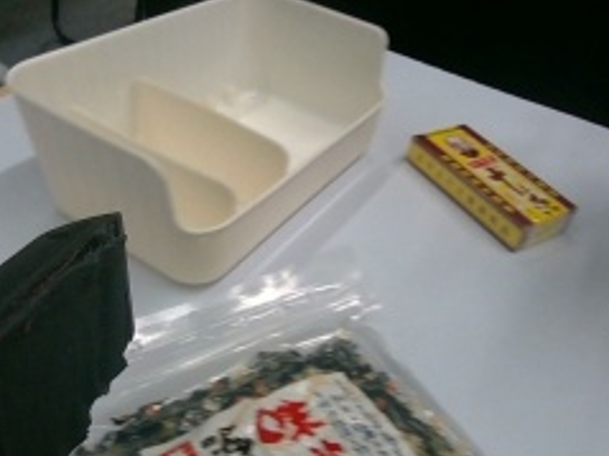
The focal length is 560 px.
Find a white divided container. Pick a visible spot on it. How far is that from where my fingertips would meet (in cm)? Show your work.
Where the fingertips would meet: pixel (373, 259), depth ≈ 11.4 cm
White divided container: pixel (200, 113), depth ≈ 35.0 cm
Forward = object depth - fingertip depth = 35.0 - 11.4 = 23.6 cm
Right of the fingertips ≈ -8.9 cm
Down from the fingertips ≈ -7.7 cm
Distance = √(forward² + right² + down²) = √(23.6² + (-8.9)² + (-7.7)²) = 26.4 cm
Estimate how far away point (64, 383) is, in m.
0.072
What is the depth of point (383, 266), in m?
0.352
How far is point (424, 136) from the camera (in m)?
0.438
